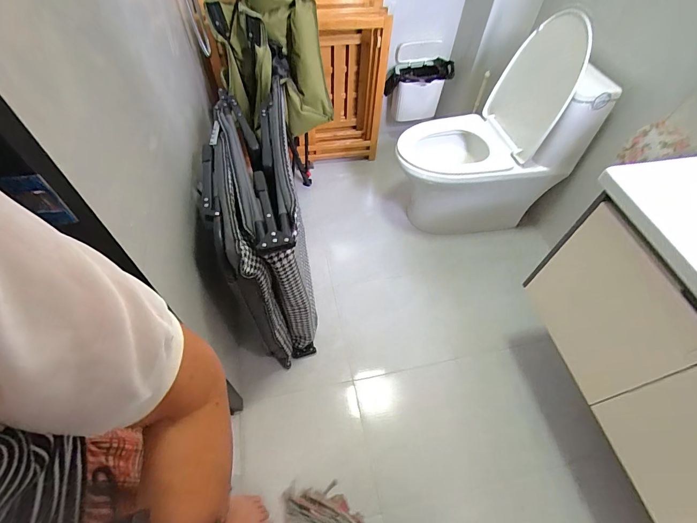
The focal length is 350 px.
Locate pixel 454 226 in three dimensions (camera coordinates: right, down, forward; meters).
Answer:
(0.509, -0.169, 1.698)

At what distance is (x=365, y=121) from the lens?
6.799ft

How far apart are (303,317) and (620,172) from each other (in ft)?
3.008

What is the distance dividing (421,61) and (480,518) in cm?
215.5

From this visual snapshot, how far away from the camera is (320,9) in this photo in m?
1.746

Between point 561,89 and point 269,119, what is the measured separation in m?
1.093

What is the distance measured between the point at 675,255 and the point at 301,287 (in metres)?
0.848

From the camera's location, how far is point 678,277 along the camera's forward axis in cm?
72.9

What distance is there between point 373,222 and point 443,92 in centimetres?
84.3

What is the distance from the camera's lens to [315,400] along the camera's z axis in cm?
127.7

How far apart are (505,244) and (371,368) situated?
2.666 ft

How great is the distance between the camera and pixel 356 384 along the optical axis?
4.252 ft

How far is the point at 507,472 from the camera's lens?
1.132m

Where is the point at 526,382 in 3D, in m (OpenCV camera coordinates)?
(0.667, 0.453, 1.322)

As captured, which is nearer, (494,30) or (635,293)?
(635,293)

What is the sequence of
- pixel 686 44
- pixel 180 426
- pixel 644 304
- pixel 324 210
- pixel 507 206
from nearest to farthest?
pixel 180 426
pixel 644 304
pixel 686 44
pixel 507 206
pixel 324 210

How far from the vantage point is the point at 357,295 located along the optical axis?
1593 millimetres

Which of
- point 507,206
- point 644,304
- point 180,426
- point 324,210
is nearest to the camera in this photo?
point 180,426

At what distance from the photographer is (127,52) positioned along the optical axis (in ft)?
3.999

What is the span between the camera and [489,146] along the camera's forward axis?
5.180ft

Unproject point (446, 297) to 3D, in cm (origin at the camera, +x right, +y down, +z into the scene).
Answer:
(40.8, 14.9, 147.3)

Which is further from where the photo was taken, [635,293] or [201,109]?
[201,109]

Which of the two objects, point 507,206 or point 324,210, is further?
point 324,210
